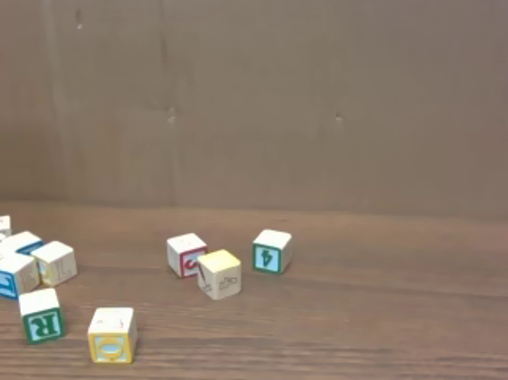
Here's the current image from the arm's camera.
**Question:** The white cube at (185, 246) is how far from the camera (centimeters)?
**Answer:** 48.2 cm

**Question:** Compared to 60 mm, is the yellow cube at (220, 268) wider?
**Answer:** no

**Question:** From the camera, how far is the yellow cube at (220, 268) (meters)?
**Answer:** 0.442 m

